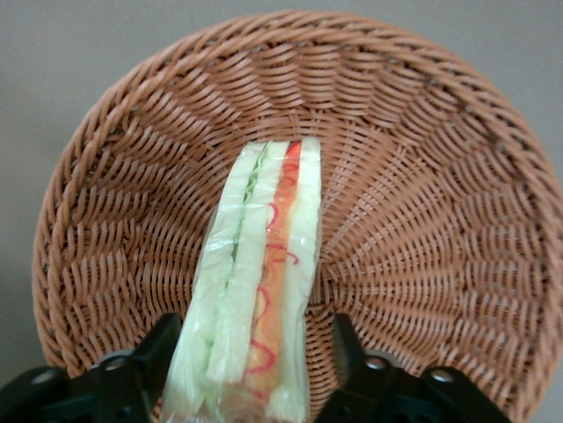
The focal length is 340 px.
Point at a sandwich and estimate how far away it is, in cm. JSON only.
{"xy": [256, 292], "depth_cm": 13.4}
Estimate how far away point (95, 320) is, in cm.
20.8
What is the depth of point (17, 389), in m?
0.097
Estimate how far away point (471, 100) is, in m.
0.168
